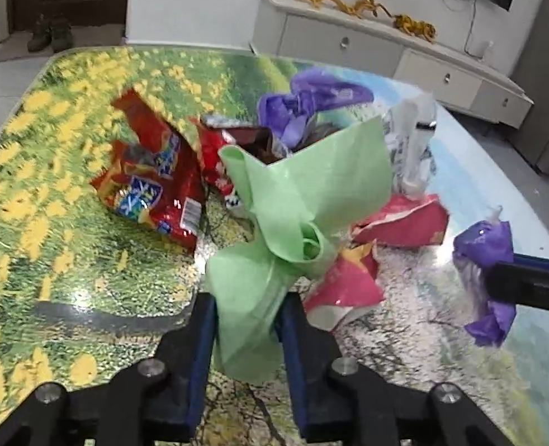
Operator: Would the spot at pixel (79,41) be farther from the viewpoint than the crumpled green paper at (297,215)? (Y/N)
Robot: Y
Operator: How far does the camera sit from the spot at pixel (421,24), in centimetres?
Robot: The spot at pixel (421,24) sits about 142.0 cm away.
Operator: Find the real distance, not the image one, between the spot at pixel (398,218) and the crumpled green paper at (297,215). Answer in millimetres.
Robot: That's roughly 122 mm.
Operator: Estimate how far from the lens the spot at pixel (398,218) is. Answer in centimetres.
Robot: Maybe 21.3 cm.
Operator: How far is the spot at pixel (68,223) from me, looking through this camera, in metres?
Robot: The camera is 0.185 m from the spot at pixel (68,223).
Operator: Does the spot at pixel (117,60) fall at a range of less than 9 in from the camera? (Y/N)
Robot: N
